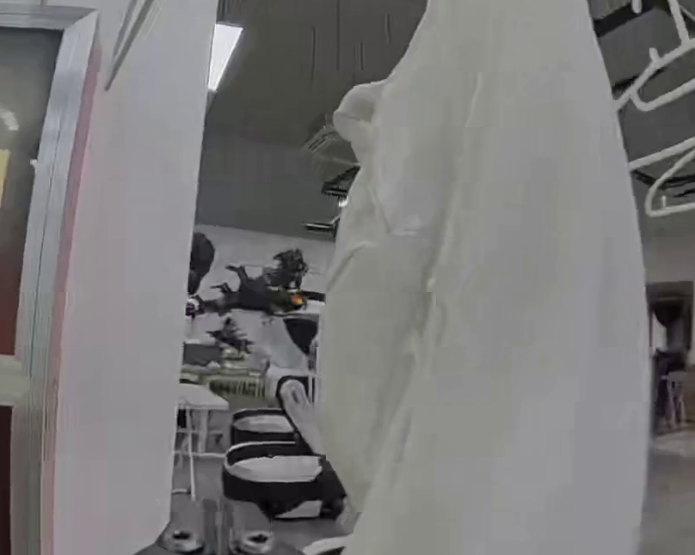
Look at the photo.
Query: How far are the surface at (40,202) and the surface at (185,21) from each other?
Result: ~69.7 centimeters.
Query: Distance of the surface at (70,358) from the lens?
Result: ~95.3 centimeters.
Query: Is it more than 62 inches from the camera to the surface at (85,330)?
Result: No.
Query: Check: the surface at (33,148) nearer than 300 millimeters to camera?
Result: No.
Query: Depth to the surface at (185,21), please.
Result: ~116.4 centimeters.
